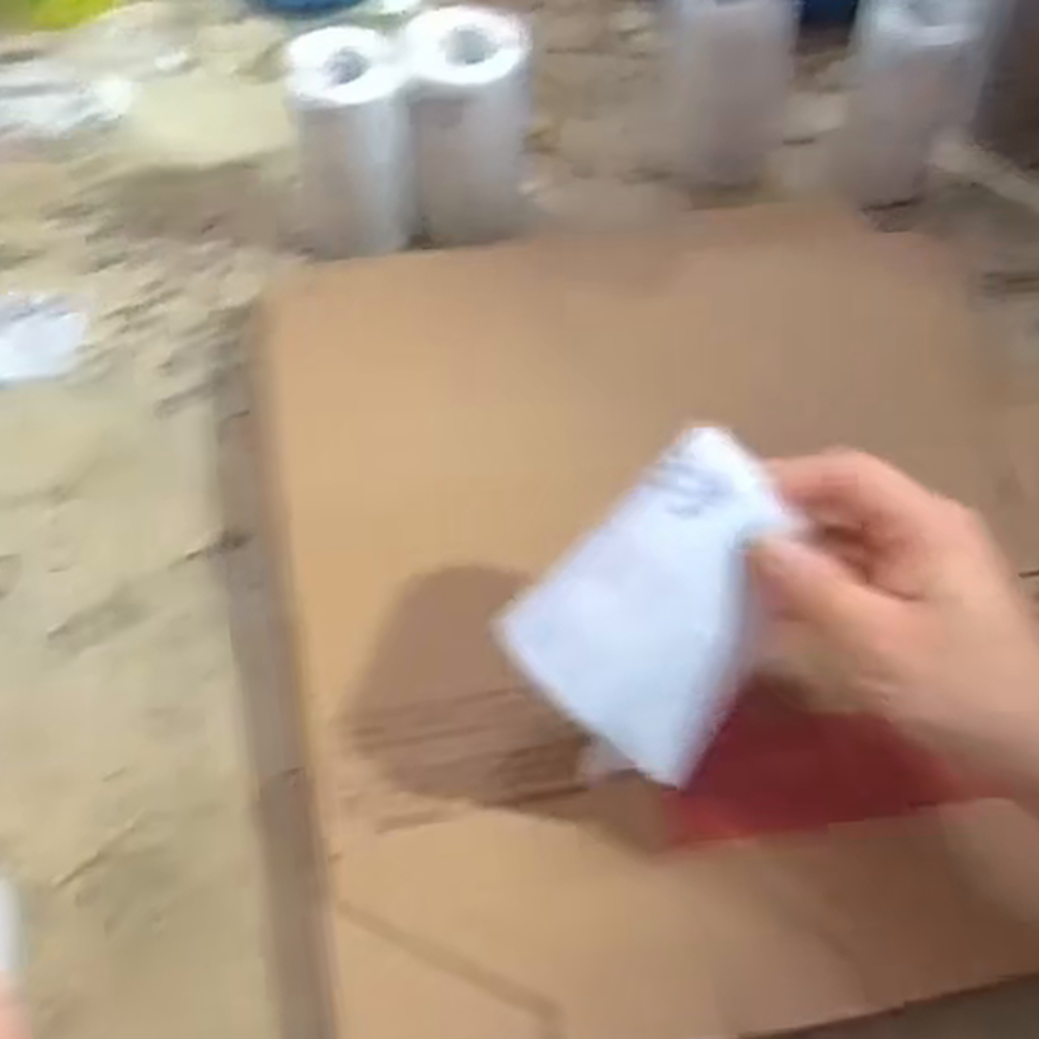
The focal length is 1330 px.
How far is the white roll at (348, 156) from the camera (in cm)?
60.0
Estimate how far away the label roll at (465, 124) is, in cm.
59.9
